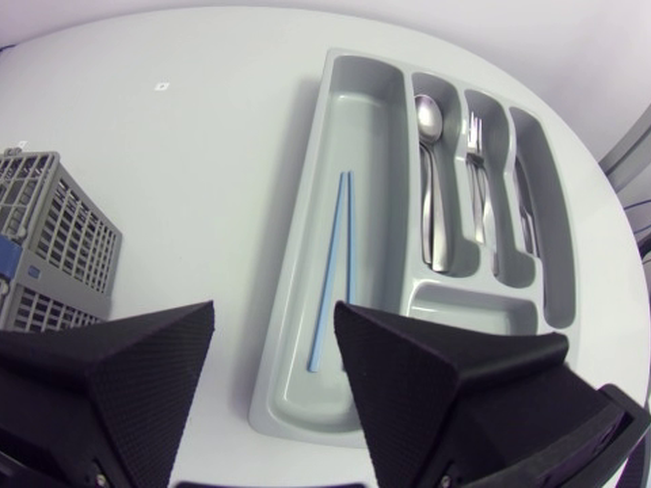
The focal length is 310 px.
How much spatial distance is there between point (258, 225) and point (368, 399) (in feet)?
0.64

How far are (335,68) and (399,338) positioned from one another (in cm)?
29.8

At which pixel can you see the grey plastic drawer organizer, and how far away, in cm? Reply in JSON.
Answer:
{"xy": [372, 136], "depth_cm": 31.3}

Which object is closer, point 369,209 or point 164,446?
point 164,446

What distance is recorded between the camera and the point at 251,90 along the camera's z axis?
0.33 m

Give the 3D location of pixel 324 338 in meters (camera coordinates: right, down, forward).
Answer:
(0.001, 0.071, 0.225)

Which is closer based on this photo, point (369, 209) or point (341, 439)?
point (341, 439)

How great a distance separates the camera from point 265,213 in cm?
26.3

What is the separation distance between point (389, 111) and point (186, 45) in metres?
0.32

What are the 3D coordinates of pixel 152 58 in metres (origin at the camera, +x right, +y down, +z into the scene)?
(-0.245, -0.274, 0.340)

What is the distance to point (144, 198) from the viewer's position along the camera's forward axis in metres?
0.25

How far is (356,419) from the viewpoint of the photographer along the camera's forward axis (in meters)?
0.19

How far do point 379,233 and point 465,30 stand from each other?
48.9 cm

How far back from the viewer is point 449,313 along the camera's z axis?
9.36 inches

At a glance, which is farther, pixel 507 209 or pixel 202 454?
pixel 507 209

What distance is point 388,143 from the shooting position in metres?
0.31

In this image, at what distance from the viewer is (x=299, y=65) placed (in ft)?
1.16

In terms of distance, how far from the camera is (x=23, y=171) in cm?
12.4
